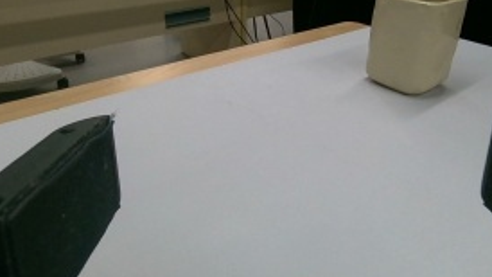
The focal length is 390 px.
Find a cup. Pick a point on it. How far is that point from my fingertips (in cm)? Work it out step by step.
Where the fingertips would meet: at (292, 132), depth ~ 11.4 cm
Cup: at (415, 38), depth ~ 41.8 cm
Forward = object depth - fingertip depth = 41.8 - 11.4 = 30.4 cm
Right of the fingertips ~ 15.9 cm
Down from the fingertips ~ -8.0 cm
Straight-line distance = sqrt(forward**2 + right**2 + down**2) = sqrt(30.4**2 + 15.9**2 + (-8.0)**2) = 35.2 cm
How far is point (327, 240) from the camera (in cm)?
25.6
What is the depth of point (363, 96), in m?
0.450
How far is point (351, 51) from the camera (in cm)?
58.8
